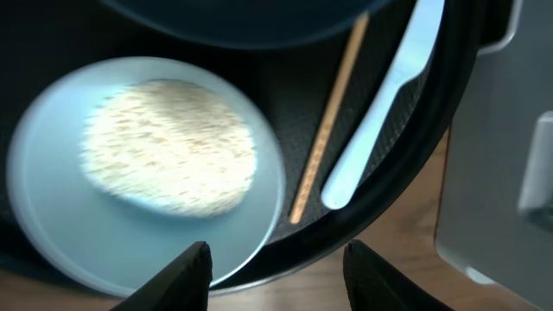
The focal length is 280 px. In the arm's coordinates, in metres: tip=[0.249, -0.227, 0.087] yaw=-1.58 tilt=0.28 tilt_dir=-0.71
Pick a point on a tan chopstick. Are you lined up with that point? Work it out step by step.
Tan chopstick: at (339, 90)
Where the gripper would land: (253, 181)
Offset right in the image ≈ 0.056 m
Offset up in the image ≈ 0.055 m
Image right, in the arm's axes = (cos(yaw), sin(yaw)) = (cos(-1.58), sin(-1.58)) = (-0.009, -1.000)
Image up, in the arm's axes = (-sin(yaw), cos(yaw)) = (1.000, -0.009)
Move = offset right × image right + offset up × image up = 0.056 × (-0.009, -1.000) + 0.055 × (1.000, -0.009) = (0.054, -0.056) m
Goal = tip + move = (0.249, -0.227) + (0.054, -0.056) = (0.303, -0.283) m
Length of the move = √(0.054² + (-0.056)²) = 0.078 m
Lined up (within 0.02 m)? 0.078 ≥ 0.02, so no
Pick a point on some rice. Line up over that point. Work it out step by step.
Rice: at (168, 154)
Where the gripper would land: (253, 181)
Offset right in the image ≈ -0.050 m
Offset up in the image ≈ 0.016 m
Image right, in the arm's axes = (cos(yaw), sin(yaw)) = (cos(-1.58), sin(-1.58)) = (-0.009, -1.000)
Image up, in the arm's axes = (-sin(yaw), cos(yaw)) = (1.000, -0.009)
Move = offset right × image right + offset up × image up = -0.050 × (-0.009, -1.000) + 0.016 × (1.000, -0.009) = (0.016, 0.050) m
Goal = tip + move = (0.249, -0.227) + (0.016, 0.050) = (0.265, -0.177) m
Length of the move = √(0.016² + 0.050²) = 0.052 m
Lined up already (within 0.02 m)? 0.052 ≥ 0.02, so no
